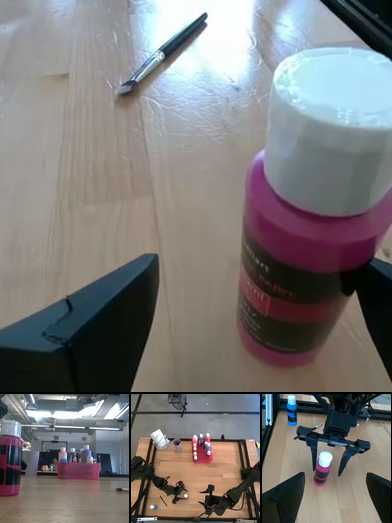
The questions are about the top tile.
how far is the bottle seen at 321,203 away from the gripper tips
approximately 4.6 centimetres
